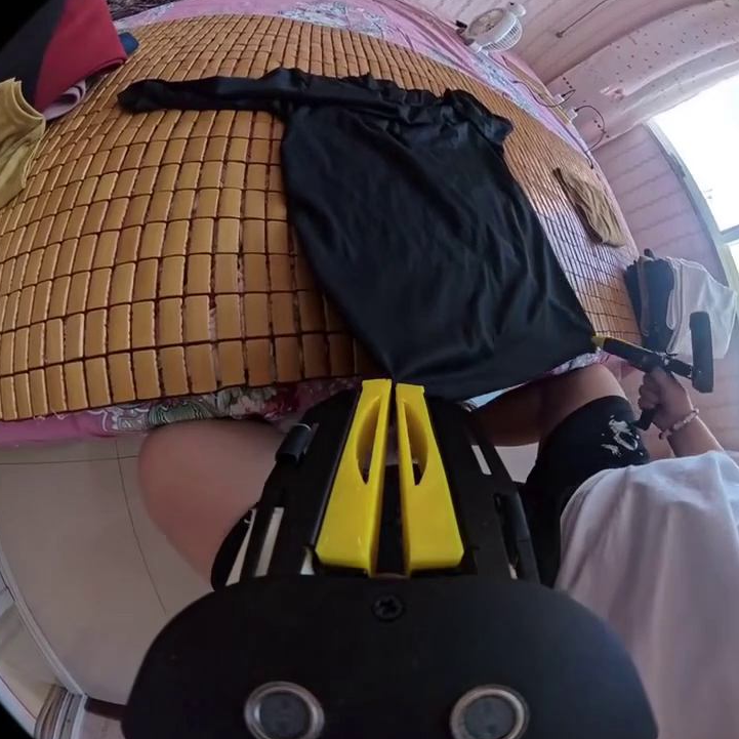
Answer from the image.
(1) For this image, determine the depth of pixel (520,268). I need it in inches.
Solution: approx. 13.9 inches
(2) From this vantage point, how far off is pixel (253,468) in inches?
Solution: approx. 7.9 inches
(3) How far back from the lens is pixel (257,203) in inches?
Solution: approx. 9.4 inches
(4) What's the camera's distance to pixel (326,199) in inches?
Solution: approx. 10.2 inches
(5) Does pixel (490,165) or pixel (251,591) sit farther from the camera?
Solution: pixel (490,165)
